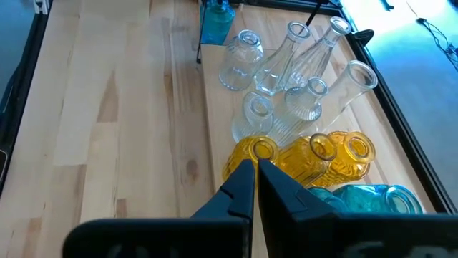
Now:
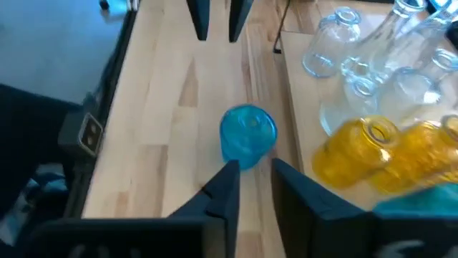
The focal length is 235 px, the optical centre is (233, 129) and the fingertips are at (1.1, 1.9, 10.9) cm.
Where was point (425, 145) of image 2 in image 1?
[301, 157]
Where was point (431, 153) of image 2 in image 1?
[306, 164]
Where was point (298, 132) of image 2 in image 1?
[211, 146]
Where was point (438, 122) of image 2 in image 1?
[309, 139]
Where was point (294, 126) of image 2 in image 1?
[209, 139]
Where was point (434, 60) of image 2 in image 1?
[308, 87]
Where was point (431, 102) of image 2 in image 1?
[312, 118]
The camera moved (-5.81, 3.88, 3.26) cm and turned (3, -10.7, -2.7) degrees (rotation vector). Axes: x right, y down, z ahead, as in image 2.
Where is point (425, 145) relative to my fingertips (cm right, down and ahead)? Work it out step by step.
In image 1: (301, 157)
Lens distortion: small
With the camera's turn undone = (301, 157) rotated by (-3, 10.7, 2.7) degrees = (351, 177)
Disparity in x = 351 − 425 = -74 px
Pixels from centre = 351 − 233 = 118 px
Depth = (focal length × move right − pixels from centre × move ahead) ÷ disparity = (235 × (-5.81) − 118 × 3.26) ÷ (-74) = (-1365.35 − 384.68) ÷ (-74) = -1750.03 ÷ (-74) = 23.6 cm
Right of the camera ≈ 19.5 cm
Down from the camera ≈ 1.6 cm
Offset = (right, down, depth) − fingertips = (19.5, 1.6, 23.6) − (1.1, 1.9, 10.9) = (18.4, -0.3, 12.7) cm
Is that point where the fingertips would close? no
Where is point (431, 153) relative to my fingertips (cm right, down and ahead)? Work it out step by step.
In image 1: (306, 164)
Lens distortion: small
With the camera's turn undone = (306, 164) rotated by (-3, 10.7, 2.7) degrees = (357, 185)
Disparity in x = 357 − 431 = -74 px
Pixels from centre = 357 − 233 = 124 px
Depth = (focal length × move right − pixels from centre × move ahead) ÷ disparity = (235 × (-5.81) − 124 × 3.26) ÷ (-74) = (-1365.35 − 404.24) ÷ (-74) = -1769.59 ÷ (-74) = 23.9 cm
Right of the camera ≈ 20.5 cm
Down from the camera ≈ 2.5 cm
Offset = (right, down, depth) − fingertips = (20.5, 2.5, 23.9) − (1.1, 1.9, 10.9) = (19.4, 0.6, 13.0) cm
Is that point where the fingertips would close? no
